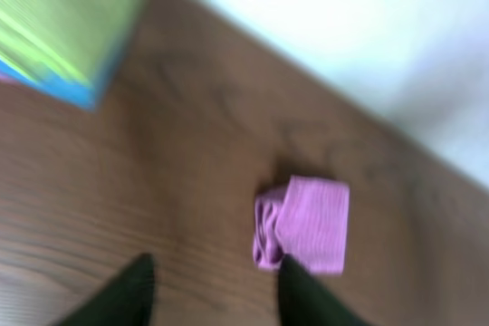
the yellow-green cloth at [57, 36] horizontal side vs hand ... Left
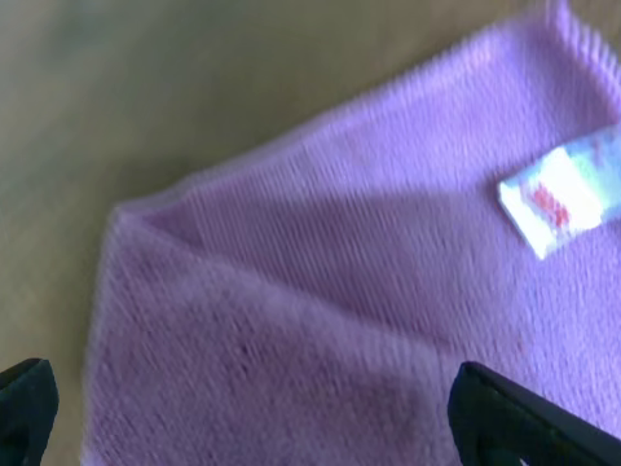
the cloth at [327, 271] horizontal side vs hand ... Right
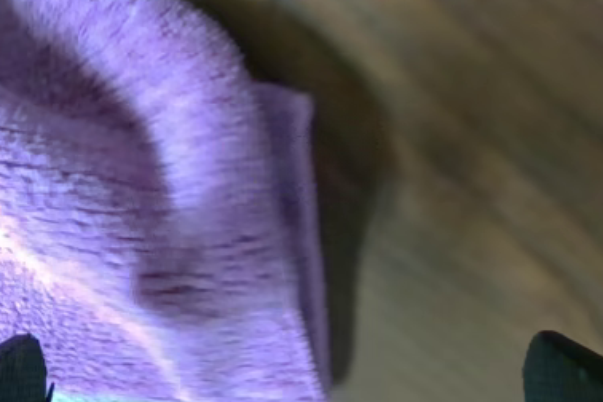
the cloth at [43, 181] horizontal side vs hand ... Left
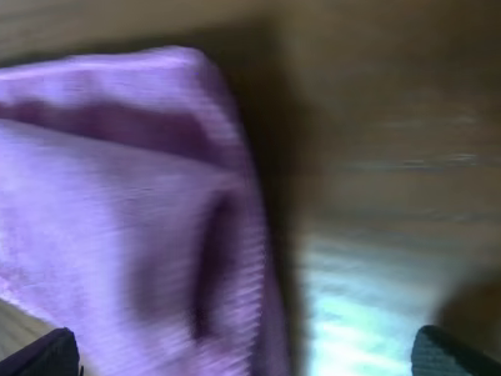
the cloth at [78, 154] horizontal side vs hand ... Left
